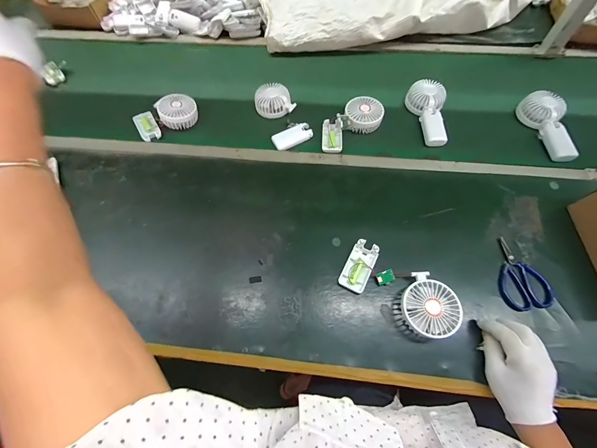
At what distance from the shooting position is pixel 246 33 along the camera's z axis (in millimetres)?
818

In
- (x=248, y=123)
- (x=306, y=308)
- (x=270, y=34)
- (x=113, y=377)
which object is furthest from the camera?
(x=270, y=34)

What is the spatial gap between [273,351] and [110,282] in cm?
31.9

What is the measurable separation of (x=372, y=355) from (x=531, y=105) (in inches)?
26.21

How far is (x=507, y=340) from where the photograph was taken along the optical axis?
0.404m

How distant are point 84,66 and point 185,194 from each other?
1.930 ft

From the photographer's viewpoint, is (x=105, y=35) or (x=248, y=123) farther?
(x=105, y=35)

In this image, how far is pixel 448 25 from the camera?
77.3 cm

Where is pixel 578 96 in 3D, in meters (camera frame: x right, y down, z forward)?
(0.846, -0.386, 0.833)

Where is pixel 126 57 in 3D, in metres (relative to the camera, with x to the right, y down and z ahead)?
(-0.520, -0.503, 0.828)

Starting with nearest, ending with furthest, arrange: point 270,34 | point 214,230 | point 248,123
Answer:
1. point 214,230
2. point 248,123
3. point 270,34

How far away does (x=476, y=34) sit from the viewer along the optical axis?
79.5 centimetres

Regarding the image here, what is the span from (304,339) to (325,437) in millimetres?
239

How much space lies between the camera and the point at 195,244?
543 mm

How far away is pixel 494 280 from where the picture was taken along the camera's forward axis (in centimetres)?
48.9

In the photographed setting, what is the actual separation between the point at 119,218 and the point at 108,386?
439 mm

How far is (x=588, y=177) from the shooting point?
0.565 metres

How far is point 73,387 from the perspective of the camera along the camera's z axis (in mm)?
184

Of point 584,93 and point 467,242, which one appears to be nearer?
point 467,242

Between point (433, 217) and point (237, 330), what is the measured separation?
42.4 cm

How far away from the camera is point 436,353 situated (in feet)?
1.462

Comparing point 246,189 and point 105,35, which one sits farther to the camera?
point 105,35

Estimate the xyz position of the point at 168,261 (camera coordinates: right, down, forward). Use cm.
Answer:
(-25.1, 7.2, 52.9)
